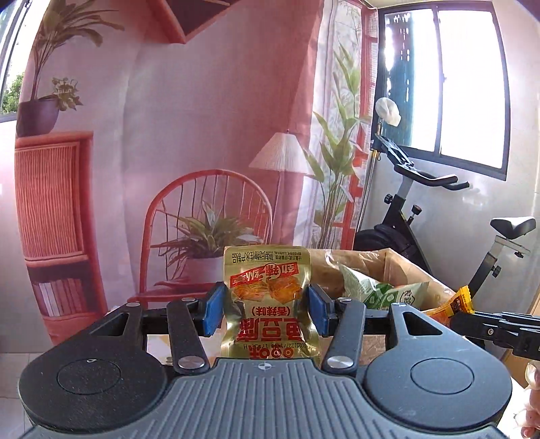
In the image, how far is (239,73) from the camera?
590 mm

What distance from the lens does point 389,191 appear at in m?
1.470

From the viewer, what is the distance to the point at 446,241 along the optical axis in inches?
45.84

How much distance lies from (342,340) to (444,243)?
149.2cm

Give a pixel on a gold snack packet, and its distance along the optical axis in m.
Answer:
(270, 304), 0.135 m

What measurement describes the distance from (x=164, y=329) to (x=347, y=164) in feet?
3.261

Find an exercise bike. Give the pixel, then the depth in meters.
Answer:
(397,210), 1.178 meters

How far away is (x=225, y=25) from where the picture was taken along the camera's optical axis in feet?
1.677

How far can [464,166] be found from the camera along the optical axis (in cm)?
109.7

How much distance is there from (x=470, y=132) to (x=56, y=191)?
188.7cm

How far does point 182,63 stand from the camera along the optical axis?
499 millimetres

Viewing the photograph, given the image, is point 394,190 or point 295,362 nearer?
point 295,362

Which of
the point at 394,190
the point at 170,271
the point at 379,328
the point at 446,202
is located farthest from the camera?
the point at 394,190

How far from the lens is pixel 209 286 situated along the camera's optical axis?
2.434 ft

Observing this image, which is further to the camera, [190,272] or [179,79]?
[190,272]

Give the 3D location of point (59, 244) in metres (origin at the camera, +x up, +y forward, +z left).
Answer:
(-0.038, 0.444, 0.478)

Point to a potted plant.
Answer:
(209, 237)

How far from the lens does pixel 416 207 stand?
1081 mm

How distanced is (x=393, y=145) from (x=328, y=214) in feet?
2.088

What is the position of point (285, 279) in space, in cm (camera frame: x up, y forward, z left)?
(-2.8, 14.0, -1.1)
